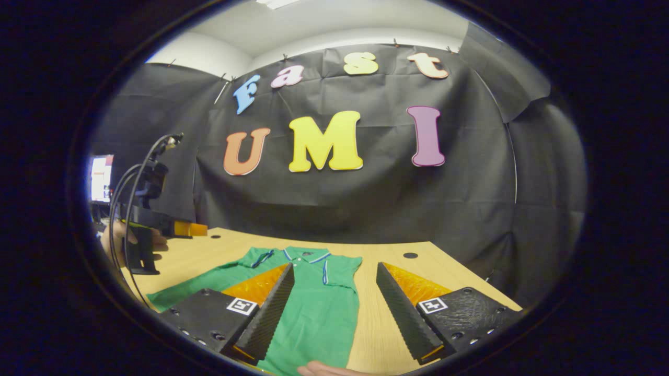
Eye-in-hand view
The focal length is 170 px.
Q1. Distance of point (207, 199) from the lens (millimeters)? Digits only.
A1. 833

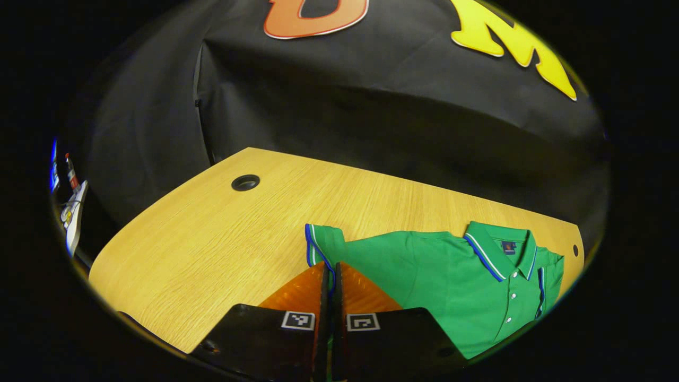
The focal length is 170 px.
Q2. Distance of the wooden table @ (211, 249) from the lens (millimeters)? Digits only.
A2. 159

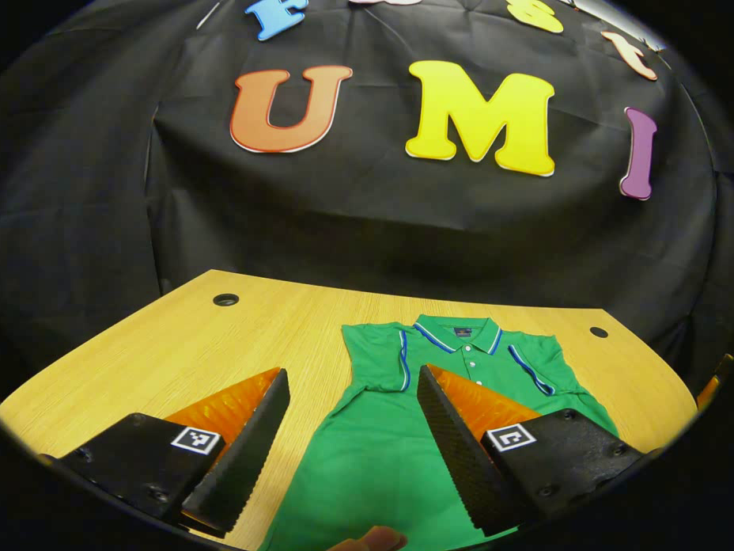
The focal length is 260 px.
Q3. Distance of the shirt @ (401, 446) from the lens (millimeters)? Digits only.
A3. 218

